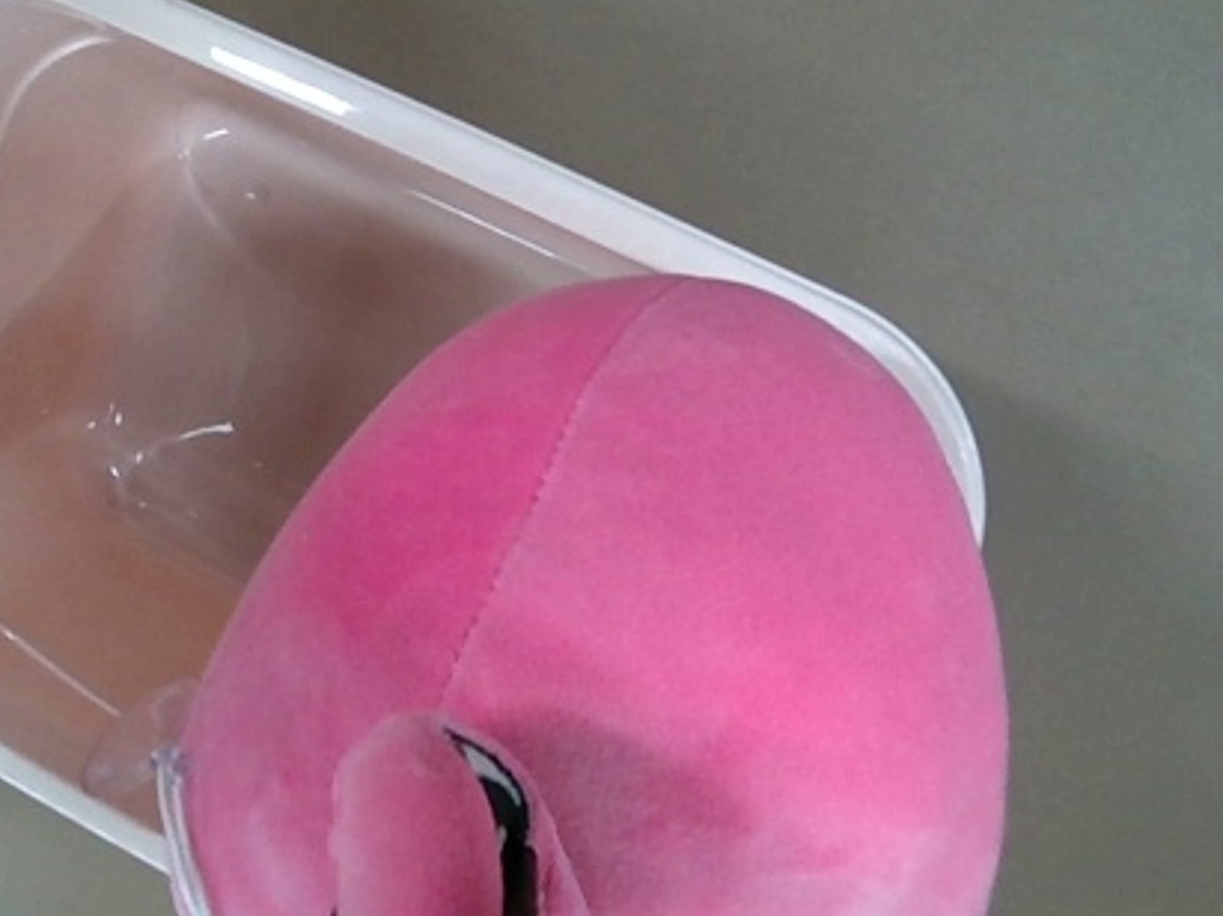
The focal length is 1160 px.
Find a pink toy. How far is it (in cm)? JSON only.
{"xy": [647, 545], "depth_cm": 18.0}
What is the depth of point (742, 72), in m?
0.40
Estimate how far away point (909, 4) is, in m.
0.38
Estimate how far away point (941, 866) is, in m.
0.18
